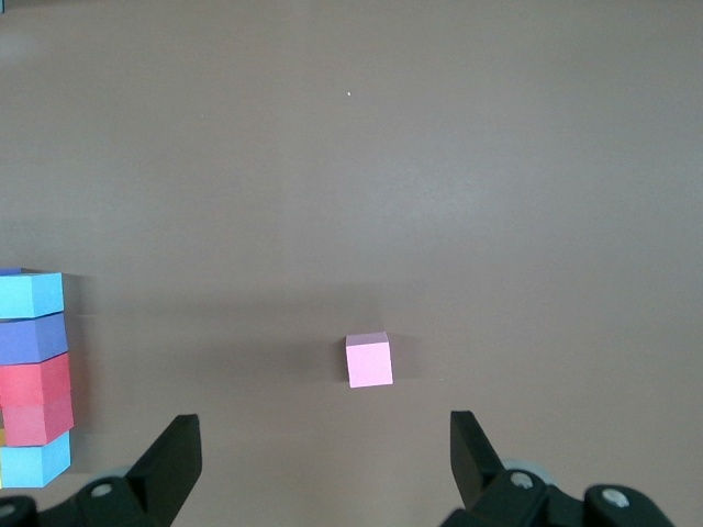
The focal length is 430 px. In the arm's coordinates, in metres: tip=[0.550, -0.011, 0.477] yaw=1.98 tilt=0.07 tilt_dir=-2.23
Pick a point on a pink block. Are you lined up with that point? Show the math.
Pink block: pixel (367, 350)
Going straight down, the gripper lands at: (354, 287)
Gap right in the picture ≈ 0.018 m
Gap up in the picture ≈ -0.083 m
Picture right, in the arm's axes = (cos(yaw), sin(yaw)) = (cos(1.98), sin(1.98)) = (-0.398, 0.917)
Picture up, in the arm's axes = (-sin(yaw), cos(yaw)) = (-0.917, -0.398)
Move = gap right · picture right + gap up · picture up = 0.018 · (-0.398, 0.917) + (-0.083) · (-0.917, -0.398) = (0.069, 0.050) m
Target = tip + move = (0.550, -0.011) + (0.069, 0.050) = (0.619, 0.039) m
Length of the move = √(0.069² + 0.050²) = 0.085 m
Lined up (within 0.02 m)? 0.085 ≥ 0.02, so no
